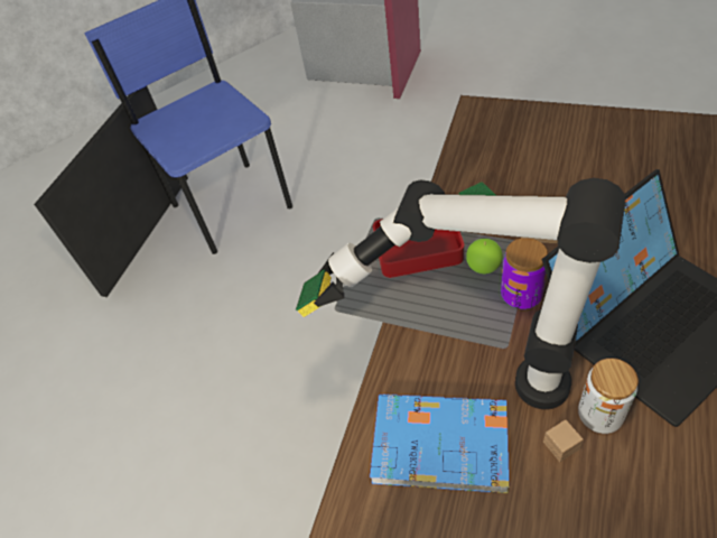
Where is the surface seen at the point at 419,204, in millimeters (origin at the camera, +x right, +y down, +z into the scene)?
(109, -115, 1107)

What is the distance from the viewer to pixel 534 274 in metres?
1.231

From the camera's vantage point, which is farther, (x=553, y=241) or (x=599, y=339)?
(x=553, y=241)

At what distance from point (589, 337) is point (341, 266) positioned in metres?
0.522

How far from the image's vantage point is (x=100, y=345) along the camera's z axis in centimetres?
236.0

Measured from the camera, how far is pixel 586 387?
3.553 feet

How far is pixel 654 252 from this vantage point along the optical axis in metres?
1.304

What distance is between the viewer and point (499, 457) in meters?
1.096

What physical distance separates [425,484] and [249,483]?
99.7 centimetres

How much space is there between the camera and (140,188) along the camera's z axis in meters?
2.599

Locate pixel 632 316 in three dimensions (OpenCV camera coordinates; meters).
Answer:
(0.557, 0.097, 1.264)

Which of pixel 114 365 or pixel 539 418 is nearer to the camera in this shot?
pixel 539 418

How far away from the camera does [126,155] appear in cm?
247.9

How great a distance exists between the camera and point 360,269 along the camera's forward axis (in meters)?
1.165

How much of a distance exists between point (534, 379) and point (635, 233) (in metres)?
0.382

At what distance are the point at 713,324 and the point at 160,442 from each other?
166.5 cm

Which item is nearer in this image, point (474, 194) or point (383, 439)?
point (383, 439)
